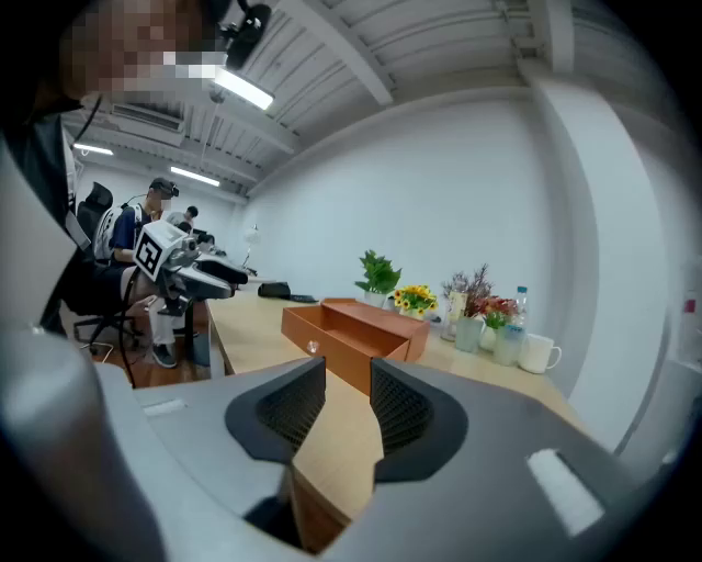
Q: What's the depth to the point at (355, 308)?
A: about 42.3 cm
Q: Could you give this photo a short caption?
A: A gripper reaches toward a wooden table lined with potted plants and an orange-brown box.
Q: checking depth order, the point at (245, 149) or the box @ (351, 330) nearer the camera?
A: the box @ (351, 330)
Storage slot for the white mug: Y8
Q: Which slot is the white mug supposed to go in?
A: Slot Y8.
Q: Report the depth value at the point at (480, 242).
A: about 81.9 cm
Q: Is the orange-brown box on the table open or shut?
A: It's open.
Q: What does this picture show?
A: A wide-angle view past a gripper's dark jaws shows a wooden table with an orange-brown box, potted plants, a bottle and a white mug, while people work with equipment on the left of a white room.
